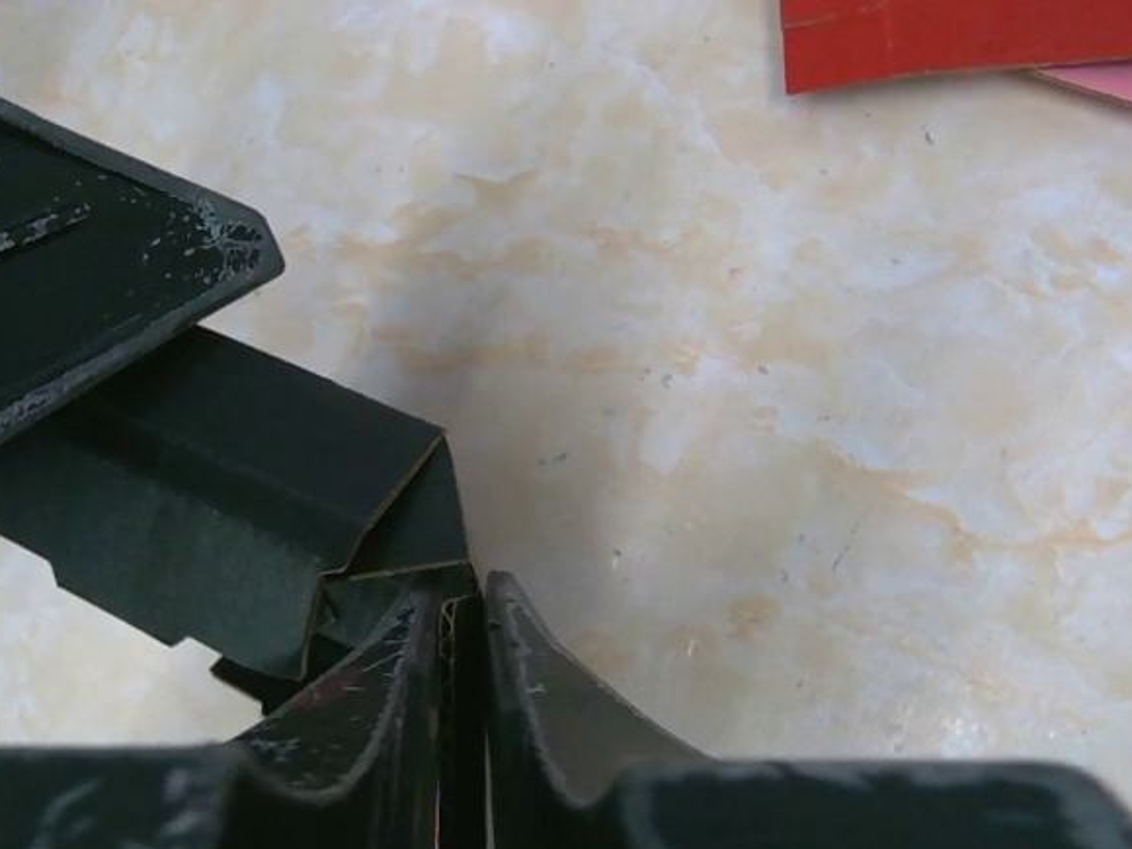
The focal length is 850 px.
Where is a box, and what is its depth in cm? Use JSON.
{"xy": [205, 508], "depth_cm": 13.2}
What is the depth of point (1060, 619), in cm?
22.4
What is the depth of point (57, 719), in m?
0.290
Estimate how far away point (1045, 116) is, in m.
0.241
